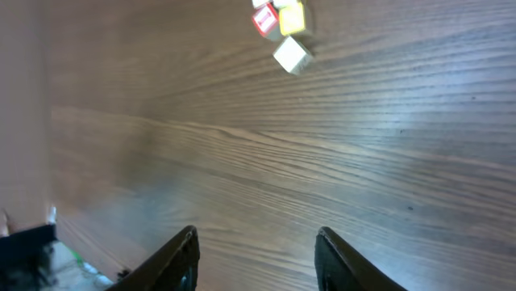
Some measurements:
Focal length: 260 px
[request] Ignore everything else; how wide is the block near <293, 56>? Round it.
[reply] about 4 centimeters
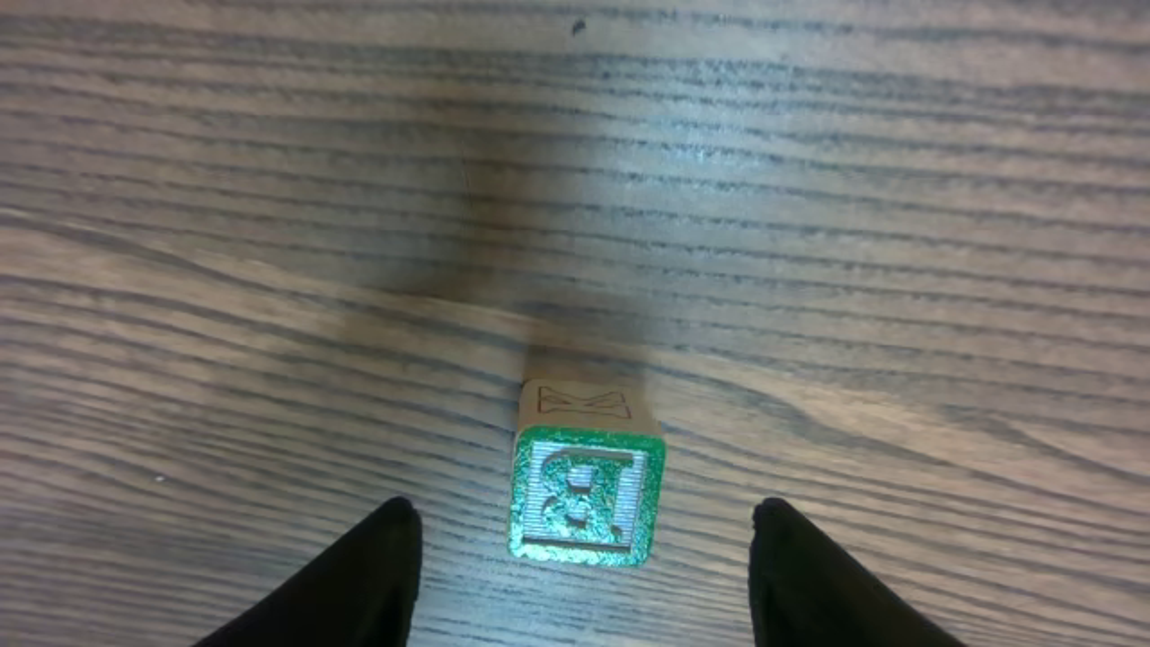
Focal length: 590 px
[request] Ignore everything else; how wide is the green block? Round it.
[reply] about 3 centimeters
